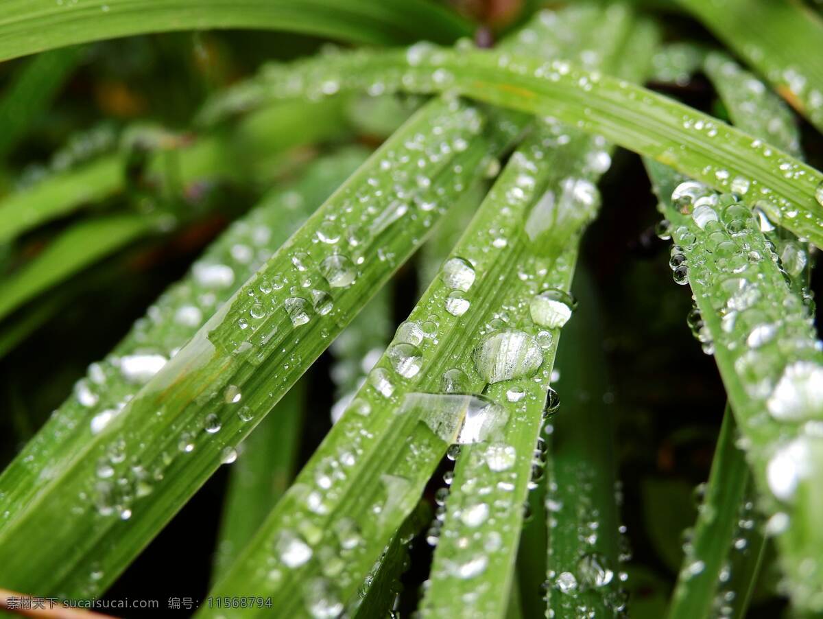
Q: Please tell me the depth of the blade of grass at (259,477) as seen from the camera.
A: 7.8 cm
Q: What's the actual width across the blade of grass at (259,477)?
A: 0.6 cm
